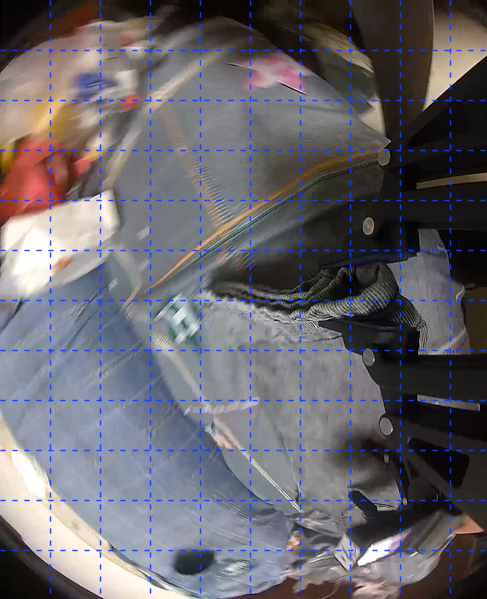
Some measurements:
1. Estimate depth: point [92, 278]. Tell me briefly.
42.7 cm.
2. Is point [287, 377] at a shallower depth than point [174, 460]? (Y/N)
Y
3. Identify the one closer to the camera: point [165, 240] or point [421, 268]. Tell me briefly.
Point [421, 268] is in front.
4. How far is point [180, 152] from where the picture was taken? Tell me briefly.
Somewhere near 21.2 cm.
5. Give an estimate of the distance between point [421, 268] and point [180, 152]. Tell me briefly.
That's roughly 26.7 cm.
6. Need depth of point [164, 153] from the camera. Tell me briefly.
22.1 cm, roughly.
